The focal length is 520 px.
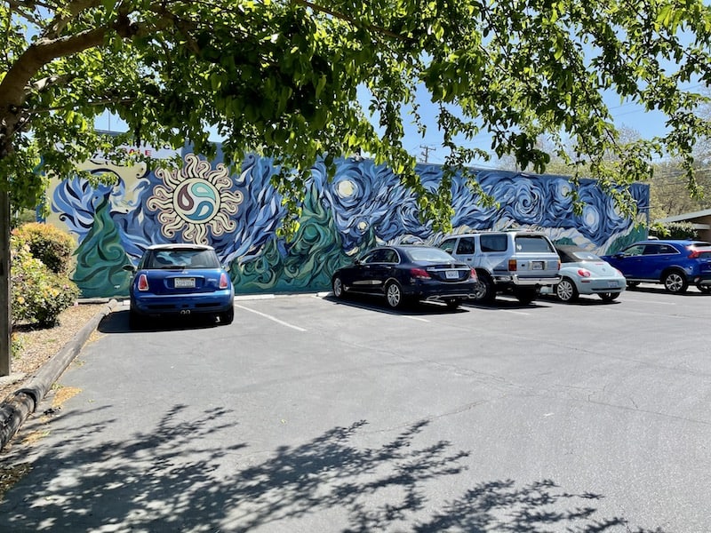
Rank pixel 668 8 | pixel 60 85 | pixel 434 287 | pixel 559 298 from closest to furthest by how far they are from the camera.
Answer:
pixel 668 8
pixel 60 85
pixel 434 287
pixel 559 298

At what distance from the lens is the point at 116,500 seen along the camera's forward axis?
326cm

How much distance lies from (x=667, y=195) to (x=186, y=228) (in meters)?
62.4

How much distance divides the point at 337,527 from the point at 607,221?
77.2 ft

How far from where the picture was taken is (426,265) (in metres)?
11.6

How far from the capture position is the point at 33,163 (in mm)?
7070

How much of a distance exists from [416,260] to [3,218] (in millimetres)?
8109

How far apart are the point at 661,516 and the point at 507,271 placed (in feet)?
33.6

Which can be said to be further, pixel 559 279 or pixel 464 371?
pixel 559 279

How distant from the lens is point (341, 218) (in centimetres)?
1736

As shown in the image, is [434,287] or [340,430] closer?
[340,430]

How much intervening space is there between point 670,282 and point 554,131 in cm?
1517

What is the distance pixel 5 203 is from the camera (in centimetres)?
576

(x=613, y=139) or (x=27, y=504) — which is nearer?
(x=27, y=504)

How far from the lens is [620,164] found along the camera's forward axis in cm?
425

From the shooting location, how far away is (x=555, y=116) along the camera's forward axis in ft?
12.1

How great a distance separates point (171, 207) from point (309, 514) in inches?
524

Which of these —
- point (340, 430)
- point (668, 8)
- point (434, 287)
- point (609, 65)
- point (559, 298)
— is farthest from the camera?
point (559, 298)

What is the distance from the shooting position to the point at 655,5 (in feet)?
11.6

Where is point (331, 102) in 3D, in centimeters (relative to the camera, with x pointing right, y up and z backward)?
(-14, 98, -309)

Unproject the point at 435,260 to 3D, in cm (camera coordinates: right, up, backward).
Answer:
(187, 13, -1202)

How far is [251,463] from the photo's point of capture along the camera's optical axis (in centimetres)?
381

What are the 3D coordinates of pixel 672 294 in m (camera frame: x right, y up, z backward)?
(10.30, -0.91, -16.80)
